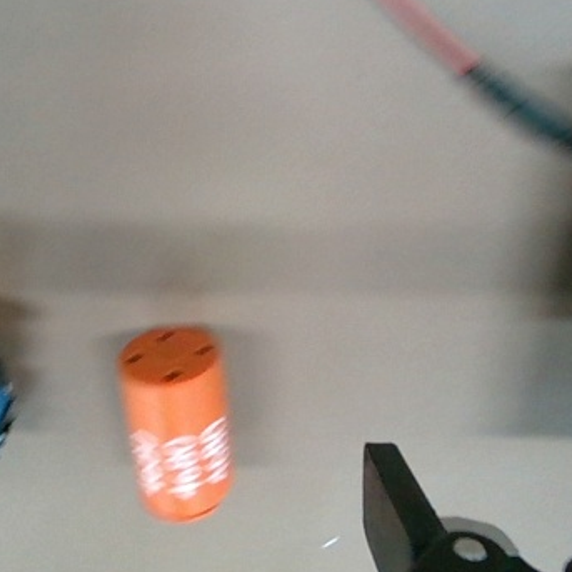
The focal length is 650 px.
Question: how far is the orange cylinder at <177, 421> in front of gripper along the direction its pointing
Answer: About 108 mm.

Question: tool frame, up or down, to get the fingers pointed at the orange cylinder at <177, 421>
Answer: Down.

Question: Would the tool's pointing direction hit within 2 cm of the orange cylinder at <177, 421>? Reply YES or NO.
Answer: NO.

